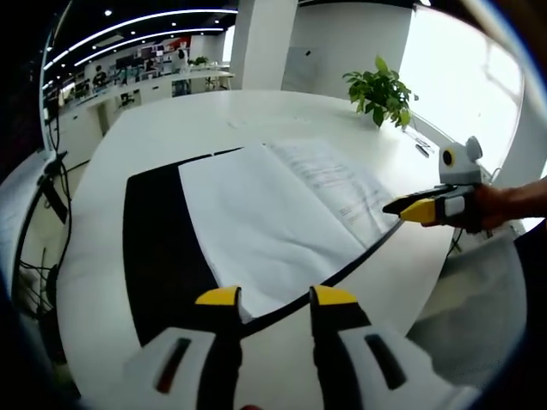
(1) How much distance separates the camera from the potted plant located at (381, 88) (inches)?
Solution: 24.5in
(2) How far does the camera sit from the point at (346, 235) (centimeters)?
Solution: 23.4cm
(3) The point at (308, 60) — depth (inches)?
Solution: 95.4in
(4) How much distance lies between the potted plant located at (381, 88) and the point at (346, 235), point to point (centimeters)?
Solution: 82.7cm
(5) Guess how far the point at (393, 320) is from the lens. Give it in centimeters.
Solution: 15.6cm
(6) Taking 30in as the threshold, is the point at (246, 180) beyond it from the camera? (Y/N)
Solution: N
